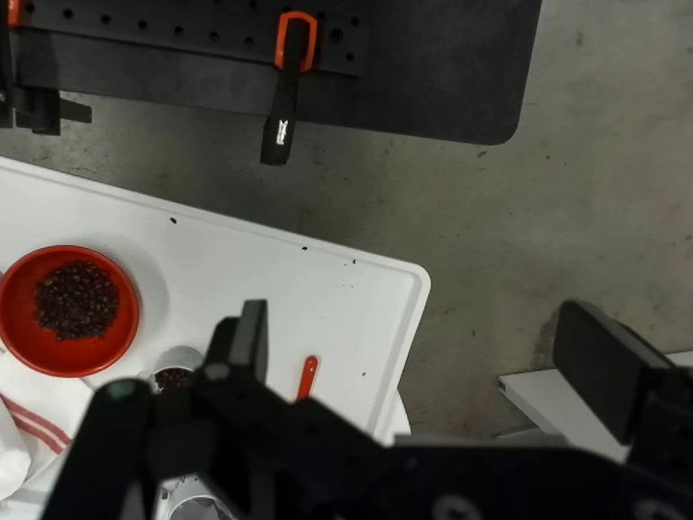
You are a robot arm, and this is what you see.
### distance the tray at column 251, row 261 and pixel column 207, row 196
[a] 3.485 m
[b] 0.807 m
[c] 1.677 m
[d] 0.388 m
b

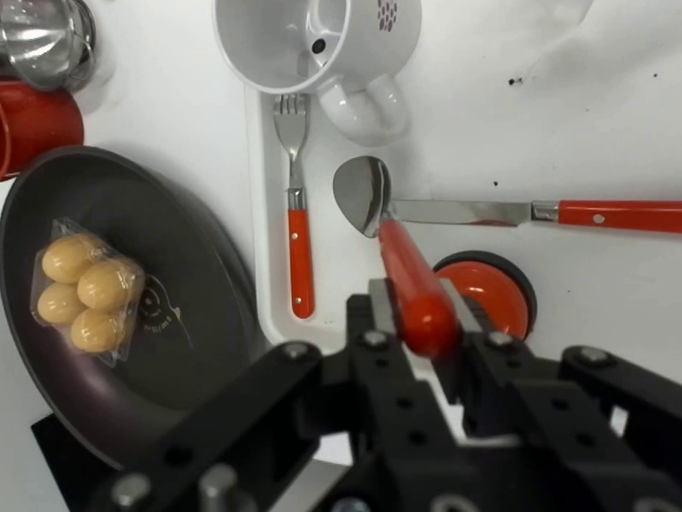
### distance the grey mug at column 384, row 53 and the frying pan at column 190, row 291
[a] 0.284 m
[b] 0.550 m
a

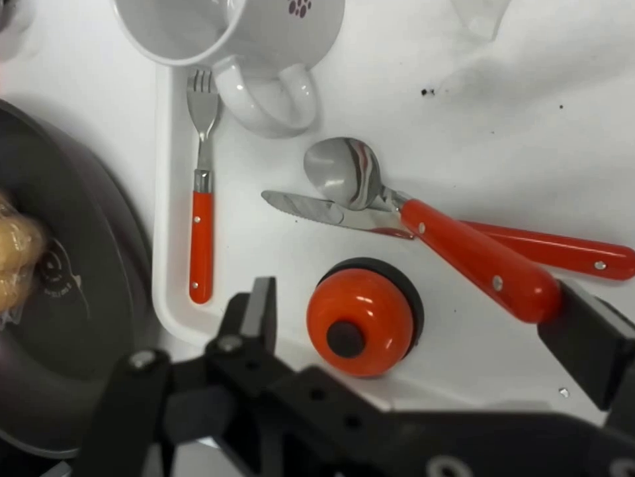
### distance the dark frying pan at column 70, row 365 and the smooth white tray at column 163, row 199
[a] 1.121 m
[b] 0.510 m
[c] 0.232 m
c

